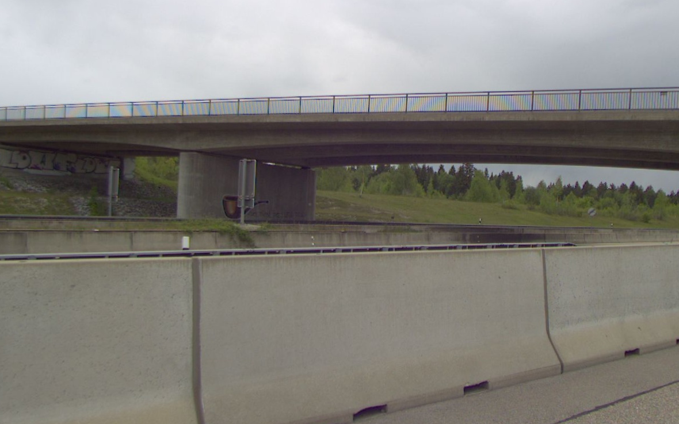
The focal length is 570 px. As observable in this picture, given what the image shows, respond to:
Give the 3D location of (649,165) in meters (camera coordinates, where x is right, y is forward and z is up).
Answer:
(22.10, 39.11, 3.23)

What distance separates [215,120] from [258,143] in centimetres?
338

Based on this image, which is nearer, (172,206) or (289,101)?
(289,101)

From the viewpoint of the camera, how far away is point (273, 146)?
42.0 meters

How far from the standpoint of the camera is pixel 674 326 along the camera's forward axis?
6.65 meters

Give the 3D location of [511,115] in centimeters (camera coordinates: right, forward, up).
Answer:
(977, 3149, 527)

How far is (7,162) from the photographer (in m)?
56.1

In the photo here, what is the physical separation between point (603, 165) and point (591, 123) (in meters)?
11.6

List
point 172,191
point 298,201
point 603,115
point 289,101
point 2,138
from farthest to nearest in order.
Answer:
point 172,191 > point 2,138 > point 298,201 > point 289,101 > point 603,115

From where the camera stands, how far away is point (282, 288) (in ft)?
13.1

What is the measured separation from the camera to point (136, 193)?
59.4 meters

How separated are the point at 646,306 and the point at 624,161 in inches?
1485

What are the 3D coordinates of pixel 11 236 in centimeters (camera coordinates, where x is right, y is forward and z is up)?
(-1068, 1926, -78)

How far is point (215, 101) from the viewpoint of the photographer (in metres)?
41.0

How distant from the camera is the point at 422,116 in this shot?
3385 centimetres

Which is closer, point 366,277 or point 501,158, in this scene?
point 366,277

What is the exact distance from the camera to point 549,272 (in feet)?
18.2

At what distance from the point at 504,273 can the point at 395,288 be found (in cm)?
130

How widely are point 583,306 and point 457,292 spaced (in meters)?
1.83

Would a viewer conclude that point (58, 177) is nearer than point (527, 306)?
No

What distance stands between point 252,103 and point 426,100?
41.0 feet

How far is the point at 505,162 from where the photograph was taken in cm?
4407

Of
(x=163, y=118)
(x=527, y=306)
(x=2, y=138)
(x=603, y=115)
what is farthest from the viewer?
(x=2, y=138)
